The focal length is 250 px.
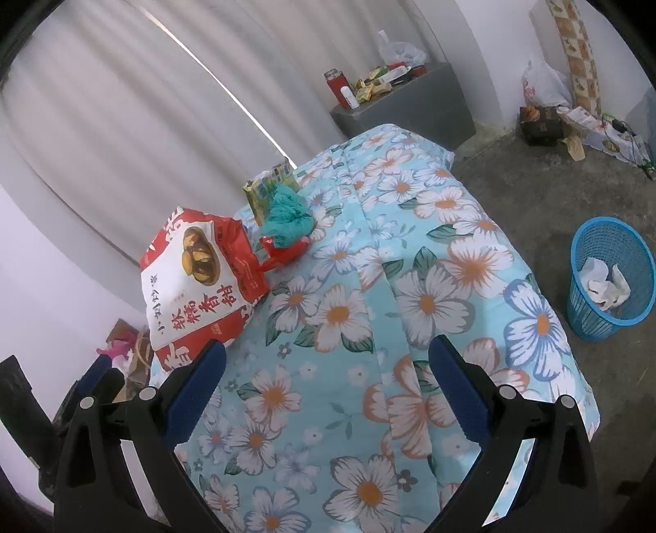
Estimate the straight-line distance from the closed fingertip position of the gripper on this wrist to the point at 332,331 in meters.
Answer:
0.10

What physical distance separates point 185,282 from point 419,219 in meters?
0.26

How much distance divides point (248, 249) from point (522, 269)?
0.30m

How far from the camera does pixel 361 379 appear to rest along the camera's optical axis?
18.2 centimetres

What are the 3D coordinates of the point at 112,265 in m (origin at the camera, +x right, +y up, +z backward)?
(-1.299, 0.028, -1.150)

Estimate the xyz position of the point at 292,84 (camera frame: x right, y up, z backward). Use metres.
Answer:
(-0.141, 0.818, -0.891)

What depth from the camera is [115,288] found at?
43.09 inches

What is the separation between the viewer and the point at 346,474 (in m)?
0.14

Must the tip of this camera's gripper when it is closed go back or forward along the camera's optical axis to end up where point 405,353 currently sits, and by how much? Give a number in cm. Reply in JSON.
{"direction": "forward", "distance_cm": 4.7}

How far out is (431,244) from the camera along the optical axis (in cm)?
22.1

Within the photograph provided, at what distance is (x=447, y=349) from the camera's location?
9.0 cm

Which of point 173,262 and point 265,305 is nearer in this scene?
point 173,262

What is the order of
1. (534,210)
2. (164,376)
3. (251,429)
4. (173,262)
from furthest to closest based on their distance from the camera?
1. (534,210)
2. (164,376)
3. (173,262)
4. (251,429)

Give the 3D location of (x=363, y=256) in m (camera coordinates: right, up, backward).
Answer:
(0.040, 0.014, -0.259)

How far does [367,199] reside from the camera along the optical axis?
1.041 ft

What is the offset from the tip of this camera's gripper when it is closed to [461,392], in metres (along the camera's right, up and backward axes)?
(0.048, -0.008, 0.055)

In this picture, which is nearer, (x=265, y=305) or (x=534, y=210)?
(x=265, y=305)

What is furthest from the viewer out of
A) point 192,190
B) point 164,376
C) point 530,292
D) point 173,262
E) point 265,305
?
point 192,190

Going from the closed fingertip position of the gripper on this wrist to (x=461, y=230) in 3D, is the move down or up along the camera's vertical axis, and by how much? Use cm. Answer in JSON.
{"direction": "up", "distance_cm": 7.4}

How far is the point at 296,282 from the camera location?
11.52 inches

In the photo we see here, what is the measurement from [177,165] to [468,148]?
141.1 cm

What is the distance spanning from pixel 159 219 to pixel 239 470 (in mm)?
1389

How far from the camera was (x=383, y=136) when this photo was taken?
40.7 cm

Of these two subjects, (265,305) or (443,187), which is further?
(265,305)

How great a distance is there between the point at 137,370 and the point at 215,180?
105.7 cm

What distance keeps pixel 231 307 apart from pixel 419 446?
0.729 feet

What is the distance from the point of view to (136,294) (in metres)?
1.23
